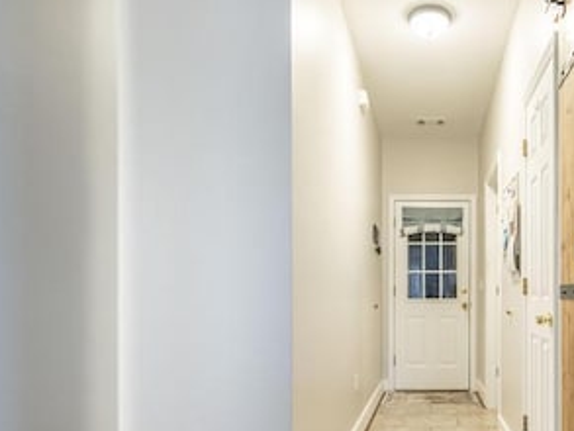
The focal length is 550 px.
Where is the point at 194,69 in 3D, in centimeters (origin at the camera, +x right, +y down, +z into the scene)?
(-32, -54, 235)

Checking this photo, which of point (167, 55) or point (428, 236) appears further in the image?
point (428, 236)

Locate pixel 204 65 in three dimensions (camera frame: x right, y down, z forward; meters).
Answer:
(-0.28, -0.56, 2.35)

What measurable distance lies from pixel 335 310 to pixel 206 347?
107cm

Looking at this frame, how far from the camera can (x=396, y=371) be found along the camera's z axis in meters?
5.84

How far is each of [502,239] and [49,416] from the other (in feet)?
11.5

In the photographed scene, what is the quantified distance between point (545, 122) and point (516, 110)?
0.91 metres

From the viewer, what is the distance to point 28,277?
943 mm

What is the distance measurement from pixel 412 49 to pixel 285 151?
225 cm

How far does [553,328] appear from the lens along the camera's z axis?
2.14 meters

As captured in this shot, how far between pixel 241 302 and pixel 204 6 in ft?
3.74

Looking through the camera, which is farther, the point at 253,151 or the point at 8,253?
the point at 253,151

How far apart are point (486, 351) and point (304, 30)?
12.2ft

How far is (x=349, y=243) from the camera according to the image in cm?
366

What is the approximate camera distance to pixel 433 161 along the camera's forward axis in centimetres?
608

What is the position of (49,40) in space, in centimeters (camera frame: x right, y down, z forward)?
(-36, -27, 104)

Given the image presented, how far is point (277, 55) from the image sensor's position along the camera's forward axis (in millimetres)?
2278

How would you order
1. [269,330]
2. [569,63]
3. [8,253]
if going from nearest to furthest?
[8,253] < [569,63] < [269,330]

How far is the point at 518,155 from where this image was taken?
3.25 meters

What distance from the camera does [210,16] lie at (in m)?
2.36

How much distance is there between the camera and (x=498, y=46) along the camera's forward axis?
3.86 metres

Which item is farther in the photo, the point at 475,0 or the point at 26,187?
the point at 475,0

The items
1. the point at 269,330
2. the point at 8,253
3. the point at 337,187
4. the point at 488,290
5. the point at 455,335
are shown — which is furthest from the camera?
the point at 455,335
